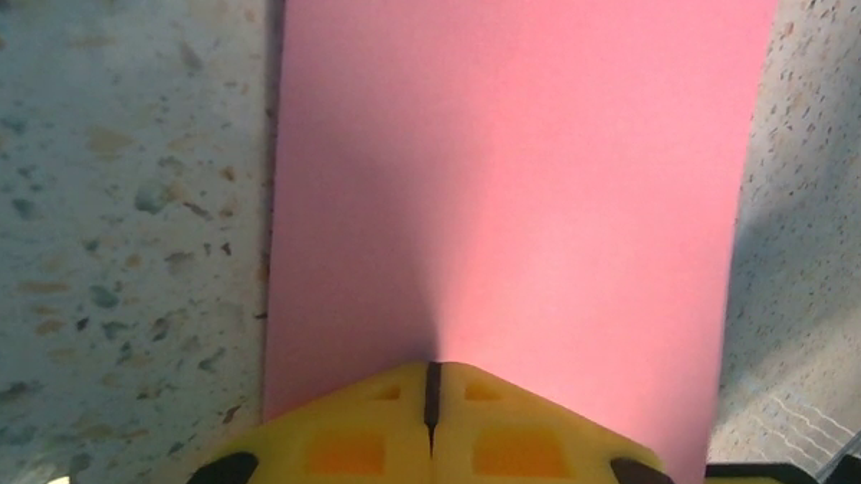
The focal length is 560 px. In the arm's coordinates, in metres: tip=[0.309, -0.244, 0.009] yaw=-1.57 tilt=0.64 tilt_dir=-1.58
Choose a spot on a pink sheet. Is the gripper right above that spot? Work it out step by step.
Pink sheet: at (528, 28)
Where the gripper would land: (425, 387)
Offset right in the image ≈ 0.018 m
Offset up in the image ≈ 0.057 m
Image right, in the arm's axes = (cos(yaw), sin(yaw)) = (cos(-1.57), sin(-1.57)) = (0.001, -1.000)
Image up, in the arm's axes = (-sin(yaw), cos(yaw)) = (1.000, 0.001)
Move = offset right * image right + offset up * image up = 0.018 * (0.001, -1.000) + 0.057 * (1.000, 0.001) = (0.057, -0.018) m
New position = tip + move = (0.309, -0.244) + (0.057, -0.018) = (0.366, -0.262) m
Length of the move = sqrt(0.057^2 + (-0.018)^2) = 0.060 m
Lined up (within 0.02 m)? 0.060 >= 0.02, so no
